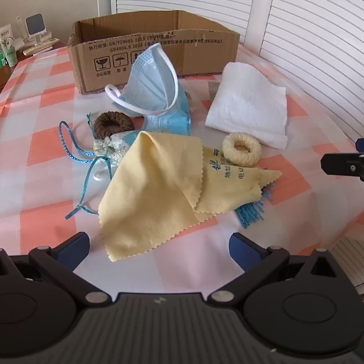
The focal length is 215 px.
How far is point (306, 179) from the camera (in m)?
0.186
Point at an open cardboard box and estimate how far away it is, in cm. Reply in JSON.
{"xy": [200, 55], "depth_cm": 27.3}
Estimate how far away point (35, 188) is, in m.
0.184
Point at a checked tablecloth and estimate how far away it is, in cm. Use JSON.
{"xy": [27, 151], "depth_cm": 21.3}
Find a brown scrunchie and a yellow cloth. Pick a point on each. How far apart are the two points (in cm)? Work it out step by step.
Brown scrunchie: at (114, 123), depth ≈ 22.3 cm
Yellow cloth: at (159, 189), depth ≈ 16.9 cm
Gap in the image plane ≈ 8.5 cm
Depth gap = 22.3 - 16.9 = 5.4 cm
Straight-line distance = sqrt(gap in the image plane^2 + depth gap^2) = sqrt(8.5^2 + 5.4^2) = 10.1 cm
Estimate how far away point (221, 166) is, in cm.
17.8
